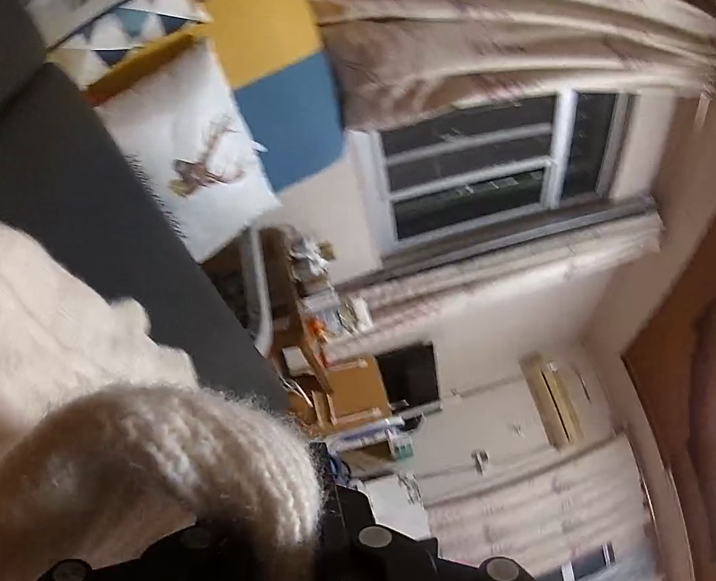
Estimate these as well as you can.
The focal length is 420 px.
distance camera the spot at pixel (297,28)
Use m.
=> Looks like 0.87 m.
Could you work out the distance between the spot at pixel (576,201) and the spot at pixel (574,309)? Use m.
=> Around 1.13 m.
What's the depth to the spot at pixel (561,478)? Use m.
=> Depth: 2.83 m.
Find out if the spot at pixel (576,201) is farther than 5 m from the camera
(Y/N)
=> N
